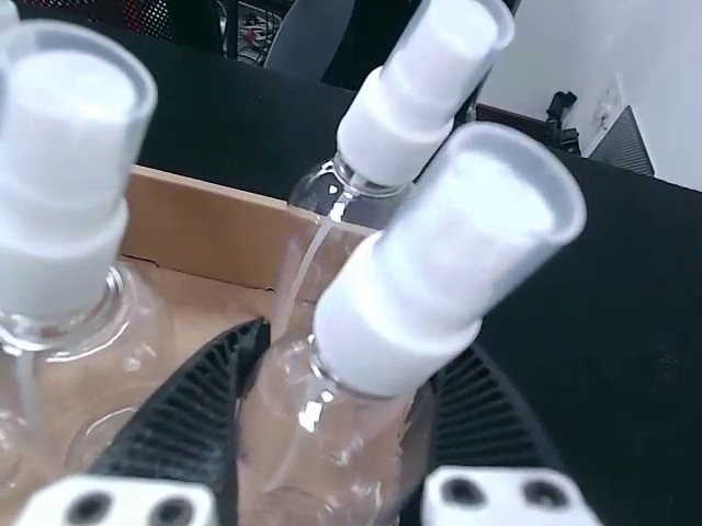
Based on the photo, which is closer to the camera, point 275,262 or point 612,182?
point 275,262

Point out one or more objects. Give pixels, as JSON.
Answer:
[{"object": "bottle", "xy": [422, 289]}]

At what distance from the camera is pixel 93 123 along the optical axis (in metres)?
0.067

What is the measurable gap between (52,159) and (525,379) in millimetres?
207

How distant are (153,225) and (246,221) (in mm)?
44

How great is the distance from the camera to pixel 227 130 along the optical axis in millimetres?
298

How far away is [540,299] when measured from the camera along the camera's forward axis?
252mm

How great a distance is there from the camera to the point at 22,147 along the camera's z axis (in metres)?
0.068

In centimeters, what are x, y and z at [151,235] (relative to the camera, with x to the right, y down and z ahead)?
(-8.6, -1.0, 22.4)

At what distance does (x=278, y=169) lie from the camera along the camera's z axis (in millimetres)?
283

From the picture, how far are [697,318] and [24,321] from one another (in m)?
0.294

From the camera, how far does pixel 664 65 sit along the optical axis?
1.146 m

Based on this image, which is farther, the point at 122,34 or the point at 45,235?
the point at 122,34

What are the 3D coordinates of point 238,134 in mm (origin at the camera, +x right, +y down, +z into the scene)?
(-63, -74, 297)

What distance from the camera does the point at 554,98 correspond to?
1674 mm

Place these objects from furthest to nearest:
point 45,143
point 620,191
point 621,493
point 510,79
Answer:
1. point 510,79
2. point 620,191
3. point 621,493
4. point 45,143

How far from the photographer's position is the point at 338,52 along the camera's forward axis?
1.976 feet
